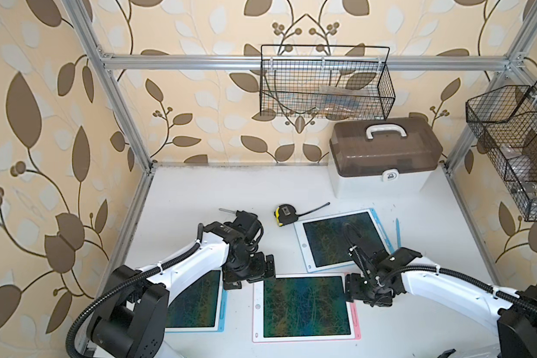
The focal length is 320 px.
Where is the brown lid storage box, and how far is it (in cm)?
(369, 162), 108.8 cm
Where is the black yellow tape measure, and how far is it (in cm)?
(284, 214), 104.7 cm
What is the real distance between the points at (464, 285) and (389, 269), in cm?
13.3
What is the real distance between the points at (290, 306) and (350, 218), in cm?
36.5
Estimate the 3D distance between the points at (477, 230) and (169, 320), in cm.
103.9
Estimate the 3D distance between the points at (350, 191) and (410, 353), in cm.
51.5
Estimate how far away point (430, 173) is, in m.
1.05
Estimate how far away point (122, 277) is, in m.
0.47
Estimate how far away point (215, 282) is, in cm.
93.1
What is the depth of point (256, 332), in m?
0.84
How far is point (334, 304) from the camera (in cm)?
88.8
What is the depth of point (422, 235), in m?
1.03
